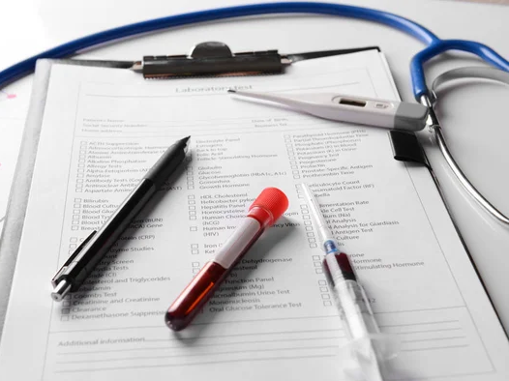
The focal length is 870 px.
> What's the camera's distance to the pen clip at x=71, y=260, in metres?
0.435 m
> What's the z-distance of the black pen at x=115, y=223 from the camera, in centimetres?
45.1 cm
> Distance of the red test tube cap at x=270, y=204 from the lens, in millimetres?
457 mm
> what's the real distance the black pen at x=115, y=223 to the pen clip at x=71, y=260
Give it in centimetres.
3.2 cm
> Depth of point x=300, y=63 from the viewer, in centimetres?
57.5 cm
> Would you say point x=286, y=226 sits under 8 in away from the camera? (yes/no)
No
